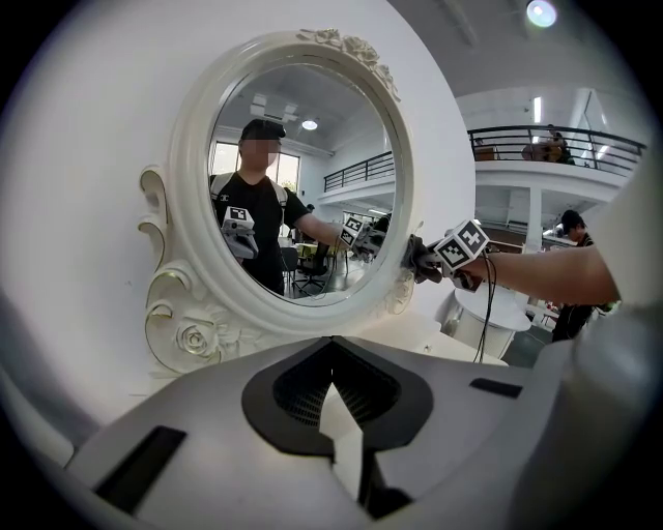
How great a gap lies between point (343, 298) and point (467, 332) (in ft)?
3.56

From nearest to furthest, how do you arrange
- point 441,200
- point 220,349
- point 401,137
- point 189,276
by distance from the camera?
point 189,276
point 220,349
point 401,137
point 441,200

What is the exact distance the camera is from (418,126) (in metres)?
0.37

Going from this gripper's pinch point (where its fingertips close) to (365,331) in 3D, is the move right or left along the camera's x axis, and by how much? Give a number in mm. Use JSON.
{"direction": "right", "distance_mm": 83}

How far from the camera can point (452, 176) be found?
1.984 ft

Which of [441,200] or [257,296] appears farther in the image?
[441,200]

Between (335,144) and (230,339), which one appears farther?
(335,144)

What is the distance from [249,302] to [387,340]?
34.8 centimetres

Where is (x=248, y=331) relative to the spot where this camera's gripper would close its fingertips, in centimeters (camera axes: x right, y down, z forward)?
(-14.4, 6.1, 11.6)

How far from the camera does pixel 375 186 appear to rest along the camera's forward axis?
464.8 cm

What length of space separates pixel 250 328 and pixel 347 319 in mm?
200

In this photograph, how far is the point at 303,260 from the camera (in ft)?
10.58

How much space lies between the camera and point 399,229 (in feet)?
1.34

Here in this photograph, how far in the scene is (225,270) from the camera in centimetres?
18.1

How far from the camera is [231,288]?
0.620ft

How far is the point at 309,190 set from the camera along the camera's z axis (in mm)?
5716

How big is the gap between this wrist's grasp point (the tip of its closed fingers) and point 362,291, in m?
0.28

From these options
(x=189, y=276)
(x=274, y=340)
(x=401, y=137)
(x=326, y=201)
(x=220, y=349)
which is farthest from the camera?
(x=326, y=201)

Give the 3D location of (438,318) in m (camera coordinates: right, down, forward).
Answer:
(0.814, 0.431, 1.014)

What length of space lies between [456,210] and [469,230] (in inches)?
26.35

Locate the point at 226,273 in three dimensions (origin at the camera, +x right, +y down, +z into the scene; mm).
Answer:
(-137, 16, 182)

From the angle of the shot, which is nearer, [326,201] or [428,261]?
[428,261]

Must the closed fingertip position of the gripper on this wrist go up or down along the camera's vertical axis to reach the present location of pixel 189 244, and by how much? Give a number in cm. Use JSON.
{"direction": "up", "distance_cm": 7.4}

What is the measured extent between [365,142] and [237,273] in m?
5.91

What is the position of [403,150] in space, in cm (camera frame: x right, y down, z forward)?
(19.9, -30.8, 35.7)

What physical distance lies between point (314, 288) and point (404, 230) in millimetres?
3192

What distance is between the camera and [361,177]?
16.713 feet
